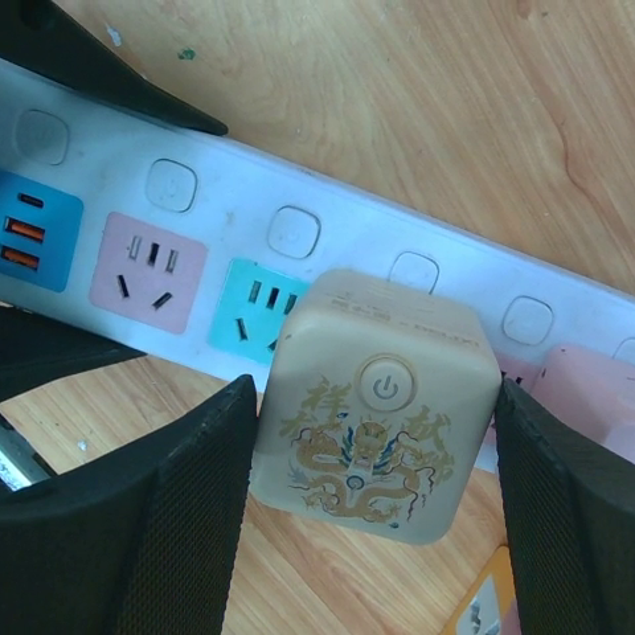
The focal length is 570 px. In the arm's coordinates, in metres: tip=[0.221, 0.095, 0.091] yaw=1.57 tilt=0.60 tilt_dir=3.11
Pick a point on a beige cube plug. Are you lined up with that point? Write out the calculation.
Beige cube plug: pixel (382, 376)
Going straight down, the gripper lands at: (376, 388)
Gap right in the image ~ 0.002 m
Gap up in the image ~ 0.009 m
Image right, in the arm's axes = (cos(yaw), sin(yaw)) = (cos(1.57), sin(1.57)) = (0.001, 1.000)
Image up, in the arm's axes = (-sin(yaw), cos(yaw)) = (-1.000, 0.001)
Move = gap right * image right + gap up * image up = 0.002 * (0.001, 1.000) + 0.009 * (-1.000, 0.001) = (-0.009, 0.002) m
Target = tip + move = (0.221, 0.095) + (-0.009, 0.002) = (0.212, 0.097) m
Distance to move = sqrt((-0.009)**2 + 0.002**2) = 0.009 m
Lined up (within 0.02 m)? 0.009 < 0.02, so yes
